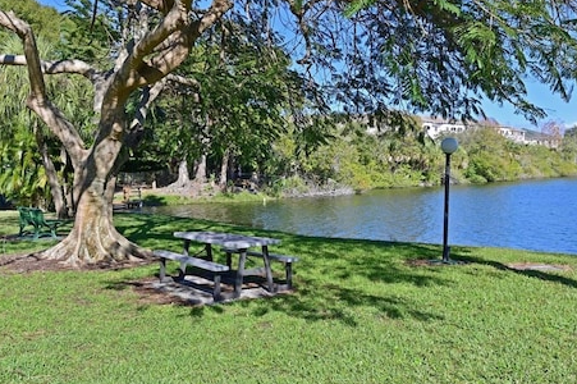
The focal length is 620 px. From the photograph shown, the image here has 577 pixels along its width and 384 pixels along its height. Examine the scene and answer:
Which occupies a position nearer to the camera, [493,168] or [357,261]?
[357,261]

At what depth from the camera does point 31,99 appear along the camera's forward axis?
340 inches

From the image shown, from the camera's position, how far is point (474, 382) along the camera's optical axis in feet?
13.4

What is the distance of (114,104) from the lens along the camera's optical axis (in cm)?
832

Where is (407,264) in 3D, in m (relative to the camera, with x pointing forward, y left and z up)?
(8.89, -1.66, -1.01)

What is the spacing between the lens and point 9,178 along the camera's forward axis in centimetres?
1959

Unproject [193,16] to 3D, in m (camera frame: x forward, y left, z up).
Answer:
(8.93, 1.38, 2.56)

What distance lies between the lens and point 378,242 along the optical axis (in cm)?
1188

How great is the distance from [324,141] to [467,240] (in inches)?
483

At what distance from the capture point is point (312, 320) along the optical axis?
5578 millimetres

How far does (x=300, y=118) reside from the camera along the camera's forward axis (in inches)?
341

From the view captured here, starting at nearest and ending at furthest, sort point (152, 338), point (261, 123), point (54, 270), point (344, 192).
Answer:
point (152, 338), point (54, 270), point (261, 123), point (344, 192)

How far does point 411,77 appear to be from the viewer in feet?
14.5

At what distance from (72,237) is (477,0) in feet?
22.3

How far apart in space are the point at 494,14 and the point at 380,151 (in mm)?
8259

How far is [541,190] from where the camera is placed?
4457 cm

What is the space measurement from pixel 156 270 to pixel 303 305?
9.18 ft

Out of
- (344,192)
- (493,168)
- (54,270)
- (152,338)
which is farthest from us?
(493,168)

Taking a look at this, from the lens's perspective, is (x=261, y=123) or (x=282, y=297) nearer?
(x=282, y=297)

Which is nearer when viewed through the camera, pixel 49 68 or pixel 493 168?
pixel 49 68

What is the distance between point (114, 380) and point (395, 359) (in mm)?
1937

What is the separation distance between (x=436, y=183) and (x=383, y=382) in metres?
46.9

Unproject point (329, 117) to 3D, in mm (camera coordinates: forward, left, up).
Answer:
(8581, -560, 1032)
